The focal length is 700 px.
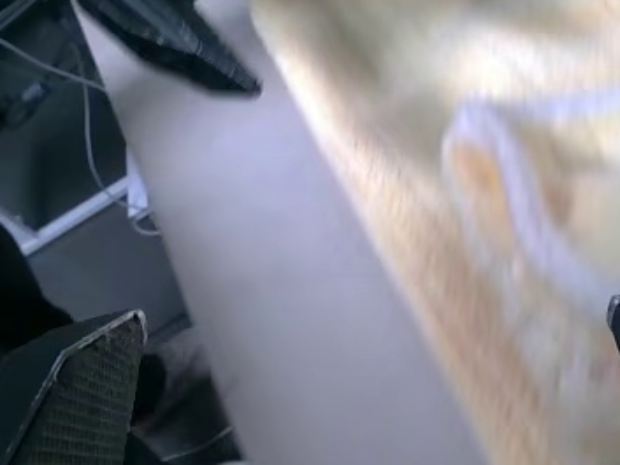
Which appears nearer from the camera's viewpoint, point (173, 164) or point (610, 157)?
point (610, 157)

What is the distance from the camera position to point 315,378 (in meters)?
0.217

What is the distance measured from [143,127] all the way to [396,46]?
0.145 metres

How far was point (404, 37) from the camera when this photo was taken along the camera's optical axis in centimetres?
27.4

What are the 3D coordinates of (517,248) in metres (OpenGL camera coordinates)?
(0.057, -0.004, -0.191)

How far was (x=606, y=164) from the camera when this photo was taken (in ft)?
0.628

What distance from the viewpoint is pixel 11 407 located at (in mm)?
67

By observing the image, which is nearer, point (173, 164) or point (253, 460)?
point (253, 460)

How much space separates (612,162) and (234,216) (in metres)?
0.146

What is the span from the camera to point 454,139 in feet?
0.731

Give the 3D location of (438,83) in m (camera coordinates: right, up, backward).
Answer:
(0.045, 0.052, -0.249)

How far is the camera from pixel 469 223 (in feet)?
0.672

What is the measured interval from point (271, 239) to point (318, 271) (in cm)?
3.0

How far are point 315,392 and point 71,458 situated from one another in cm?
14.7

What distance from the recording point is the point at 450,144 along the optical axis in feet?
0.734

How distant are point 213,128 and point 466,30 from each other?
123mm

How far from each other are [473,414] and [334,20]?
0.189 metres

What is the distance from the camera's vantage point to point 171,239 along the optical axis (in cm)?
29.6

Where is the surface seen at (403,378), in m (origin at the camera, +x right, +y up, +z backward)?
(0.027, -0.043, -0.200)

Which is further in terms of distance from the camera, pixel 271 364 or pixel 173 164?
pixel 173 164

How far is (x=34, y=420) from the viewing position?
6.6 cm
